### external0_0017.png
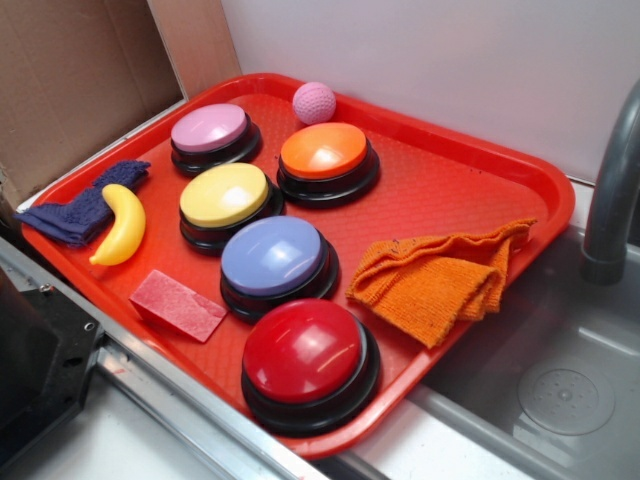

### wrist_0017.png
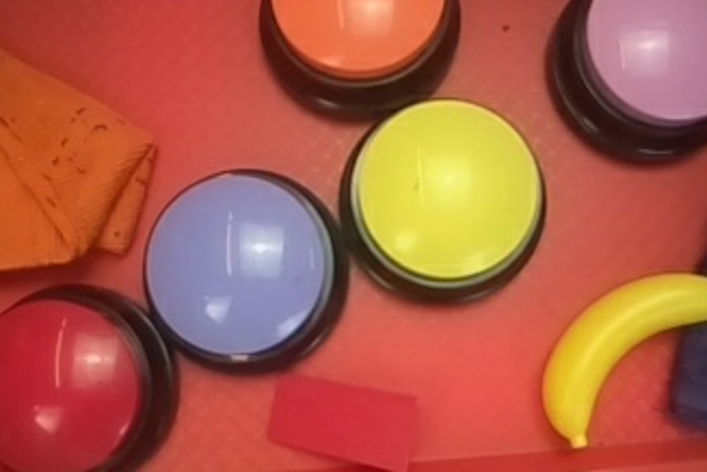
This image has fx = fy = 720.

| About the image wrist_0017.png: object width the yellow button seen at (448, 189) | 78 mm |
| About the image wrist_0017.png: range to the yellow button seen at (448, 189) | 280 mm |
